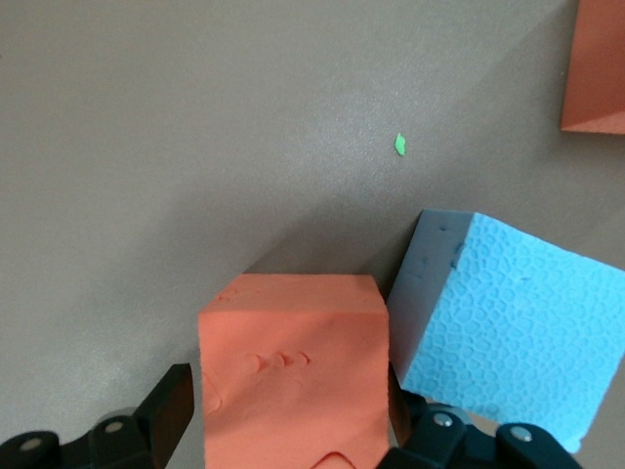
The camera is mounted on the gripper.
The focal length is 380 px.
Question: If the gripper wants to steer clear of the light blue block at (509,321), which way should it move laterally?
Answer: left

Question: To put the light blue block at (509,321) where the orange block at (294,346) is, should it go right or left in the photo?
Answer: left

